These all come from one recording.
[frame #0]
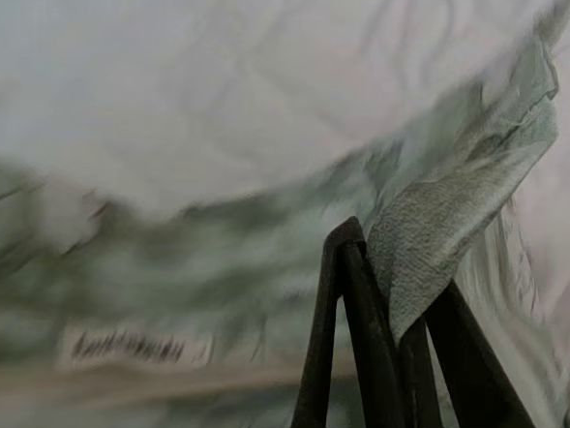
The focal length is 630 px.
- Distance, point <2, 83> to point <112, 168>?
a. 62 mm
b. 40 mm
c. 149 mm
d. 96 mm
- c.
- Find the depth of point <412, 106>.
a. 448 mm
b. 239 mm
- a.
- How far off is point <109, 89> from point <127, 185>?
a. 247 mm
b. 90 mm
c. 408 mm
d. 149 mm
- b.
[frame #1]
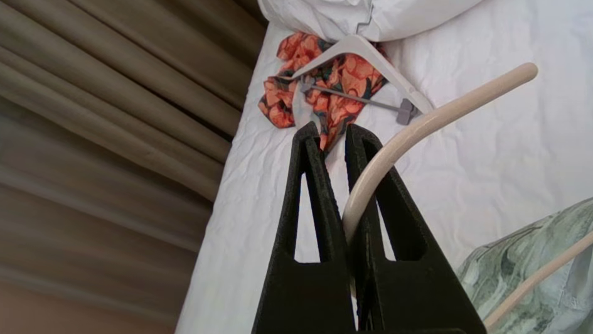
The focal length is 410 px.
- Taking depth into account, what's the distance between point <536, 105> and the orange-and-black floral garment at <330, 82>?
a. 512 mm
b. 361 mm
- a.
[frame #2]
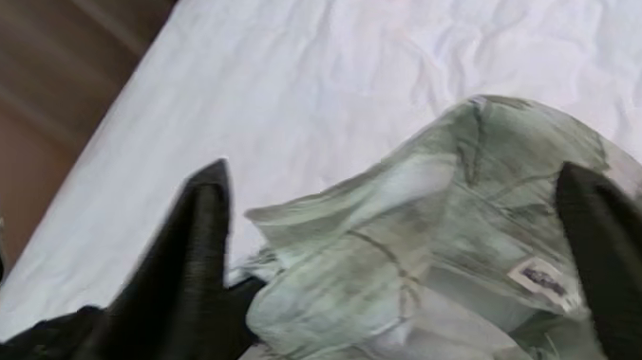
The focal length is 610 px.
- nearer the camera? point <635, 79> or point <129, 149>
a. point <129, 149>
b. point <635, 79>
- b.
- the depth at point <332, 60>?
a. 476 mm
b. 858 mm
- b.
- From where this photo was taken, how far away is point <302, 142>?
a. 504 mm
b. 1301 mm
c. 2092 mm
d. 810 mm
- d.
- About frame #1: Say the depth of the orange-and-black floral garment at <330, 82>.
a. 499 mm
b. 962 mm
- b.
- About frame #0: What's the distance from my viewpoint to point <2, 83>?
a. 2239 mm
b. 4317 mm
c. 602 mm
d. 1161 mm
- c.
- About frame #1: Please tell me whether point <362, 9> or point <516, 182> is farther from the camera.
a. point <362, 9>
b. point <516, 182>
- a.
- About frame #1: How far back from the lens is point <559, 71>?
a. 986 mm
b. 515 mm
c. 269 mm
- b.
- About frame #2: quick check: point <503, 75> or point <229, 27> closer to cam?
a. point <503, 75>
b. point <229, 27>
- a.
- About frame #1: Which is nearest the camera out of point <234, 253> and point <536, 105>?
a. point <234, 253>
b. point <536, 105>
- b.
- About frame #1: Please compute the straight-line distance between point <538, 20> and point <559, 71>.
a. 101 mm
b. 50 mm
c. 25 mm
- a.
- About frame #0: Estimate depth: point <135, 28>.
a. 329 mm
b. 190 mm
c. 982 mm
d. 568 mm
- d.
